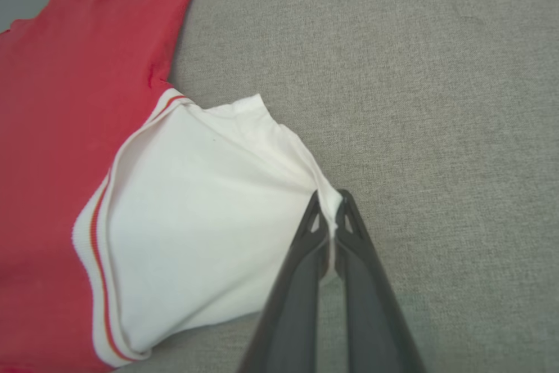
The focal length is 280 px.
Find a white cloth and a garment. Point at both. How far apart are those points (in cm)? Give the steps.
White cloth: pixel (218, 176), depth ≈ 15.0 cm
Garment: pixel (68, 92), depth ≈ 21.4 cm
Difference across the image ≈ 16.1 cm
Depth difference = 21.4 − 15.0 = 6.4 cm
Total distance = √(difference across the image² + depth difference²) = √(16.1² + 6.4²) = 17.3 cm
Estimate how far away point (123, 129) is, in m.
0.187
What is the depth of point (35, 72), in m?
0.229
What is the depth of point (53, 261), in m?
0.160
